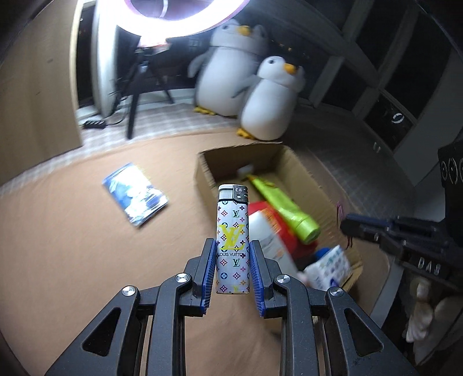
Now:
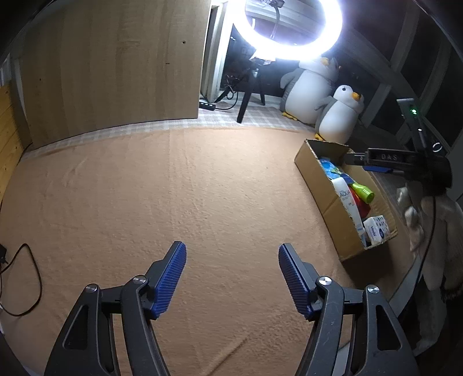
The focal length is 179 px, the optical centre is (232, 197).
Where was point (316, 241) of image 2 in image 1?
[225, 311]
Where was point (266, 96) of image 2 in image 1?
[174, 91]
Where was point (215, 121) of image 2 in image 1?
[101, 144]
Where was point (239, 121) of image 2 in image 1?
[128, 136]
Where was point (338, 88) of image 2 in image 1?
[264, 62]
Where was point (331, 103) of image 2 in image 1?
[255, 83]
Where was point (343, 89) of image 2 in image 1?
[271, 61]
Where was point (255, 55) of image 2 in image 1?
[139, 45]
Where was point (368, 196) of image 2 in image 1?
[309, 235]
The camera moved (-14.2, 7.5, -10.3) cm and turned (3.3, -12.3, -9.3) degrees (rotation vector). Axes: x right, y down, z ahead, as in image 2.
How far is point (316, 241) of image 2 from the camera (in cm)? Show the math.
Match in image 1: (225, 311)
Lens distortion: too large to triangulate
Estimated depth ≈ 28.4 cm
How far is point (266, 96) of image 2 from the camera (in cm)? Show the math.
Match in image 1: (174, 91)
Lens distortion: too large to triangulate
Estimated depth ≈ 58.5 cm
